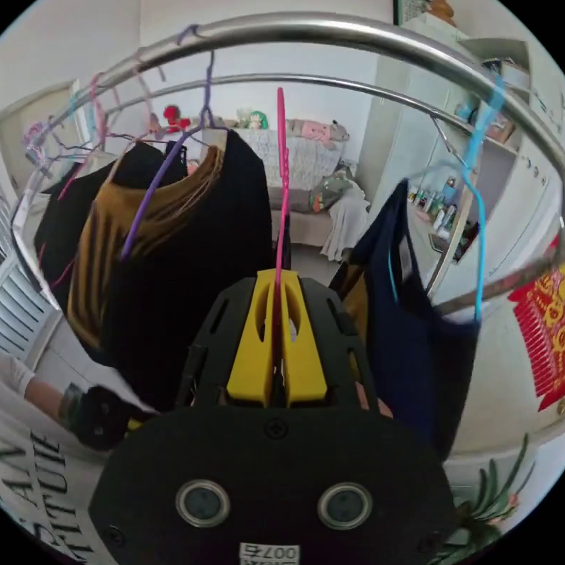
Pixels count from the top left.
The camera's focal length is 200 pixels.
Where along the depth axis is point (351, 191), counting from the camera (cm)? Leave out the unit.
130.9
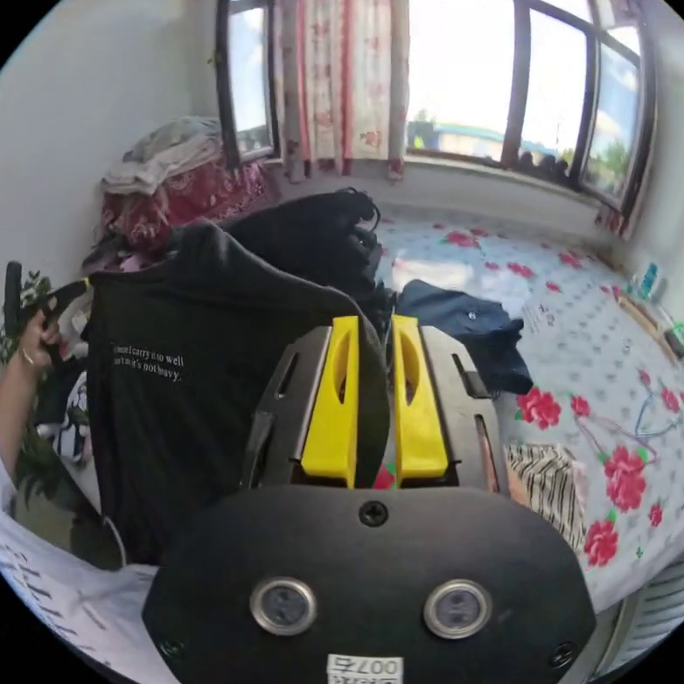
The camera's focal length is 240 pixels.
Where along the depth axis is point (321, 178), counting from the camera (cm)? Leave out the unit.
142.6
